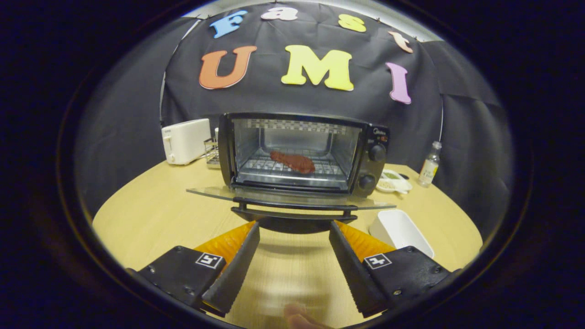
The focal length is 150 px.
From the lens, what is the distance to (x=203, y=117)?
0.620 meters

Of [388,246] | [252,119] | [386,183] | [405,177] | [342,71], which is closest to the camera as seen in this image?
[388,246]

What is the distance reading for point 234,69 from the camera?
1.763ft

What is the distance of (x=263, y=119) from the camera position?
0.260 metres

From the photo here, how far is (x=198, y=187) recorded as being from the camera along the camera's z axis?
32.6 cm

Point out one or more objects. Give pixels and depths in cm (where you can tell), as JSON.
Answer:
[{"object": "empty white tray", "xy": [402, 230], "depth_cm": 19.2}, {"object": "white toaster", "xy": [185, 140], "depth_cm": 40.8}, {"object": "black toaster oven", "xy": [374, 137], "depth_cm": 25.4}, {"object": "small dish", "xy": [393, 181], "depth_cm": 41.0}, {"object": "wooden table", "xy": [151, 214]}, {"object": "small wire rack", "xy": [211, 151]}]

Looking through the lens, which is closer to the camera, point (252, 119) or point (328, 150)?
point (252, 119)

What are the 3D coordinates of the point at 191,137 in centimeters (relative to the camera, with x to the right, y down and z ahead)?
(-39.6, -12.7, 43.7)

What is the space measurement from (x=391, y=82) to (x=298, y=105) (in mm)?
567

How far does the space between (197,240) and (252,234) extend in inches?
6.06

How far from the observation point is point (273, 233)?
0.730 feet

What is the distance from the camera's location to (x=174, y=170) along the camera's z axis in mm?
392

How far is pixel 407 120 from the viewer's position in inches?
24.76

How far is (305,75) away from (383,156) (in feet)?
1.941

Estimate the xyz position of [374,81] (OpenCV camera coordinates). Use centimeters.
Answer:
(41.2, -52.1, 56.2)

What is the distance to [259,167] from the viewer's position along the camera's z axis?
390 mm

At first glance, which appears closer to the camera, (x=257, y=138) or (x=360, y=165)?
(x=360, y=165)

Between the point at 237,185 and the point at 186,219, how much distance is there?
5.88 inches
